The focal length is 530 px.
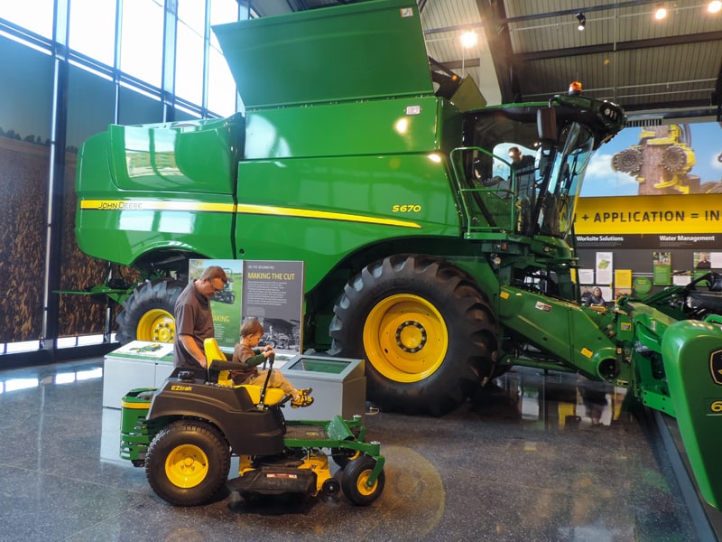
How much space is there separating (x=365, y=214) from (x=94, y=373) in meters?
3.99

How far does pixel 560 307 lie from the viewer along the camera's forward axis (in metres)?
4.58

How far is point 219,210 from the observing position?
543 cm

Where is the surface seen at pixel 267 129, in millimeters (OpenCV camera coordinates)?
(-953, -1441, 5363)

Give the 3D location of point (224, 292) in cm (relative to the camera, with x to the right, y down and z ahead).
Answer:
(-135, 21, 520)

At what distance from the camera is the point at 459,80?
19.7ft

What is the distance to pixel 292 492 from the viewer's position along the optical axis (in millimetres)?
2646

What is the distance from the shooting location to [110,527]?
244cm

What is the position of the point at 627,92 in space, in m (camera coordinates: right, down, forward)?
(6.95, -4.65, 13.70)

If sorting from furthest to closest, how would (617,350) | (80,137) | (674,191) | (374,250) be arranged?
(674,191) > (80,137) > (374,250) > (617,350)

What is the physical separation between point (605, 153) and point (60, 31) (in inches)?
395

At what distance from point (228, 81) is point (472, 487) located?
1004 cm

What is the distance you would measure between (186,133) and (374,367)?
10.4 ft

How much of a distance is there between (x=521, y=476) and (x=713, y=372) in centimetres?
171

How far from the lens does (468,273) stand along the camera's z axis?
4953 mm

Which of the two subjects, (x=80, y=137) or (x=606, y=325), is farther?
(x=80, y=137)

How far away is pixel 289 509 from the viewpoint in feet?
8.82

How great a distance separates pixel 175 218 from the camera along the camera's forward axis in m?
5.62

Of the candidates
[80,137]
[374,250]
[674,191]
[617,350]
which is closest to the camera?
[617,350]

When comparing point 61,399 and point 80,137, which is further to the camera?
point 80,137

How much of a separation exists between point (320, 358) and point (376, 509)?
1.68 m

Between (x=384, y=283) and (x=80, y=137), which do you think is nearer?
(x=384, y=283)

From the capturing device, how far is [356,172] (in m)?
4.98
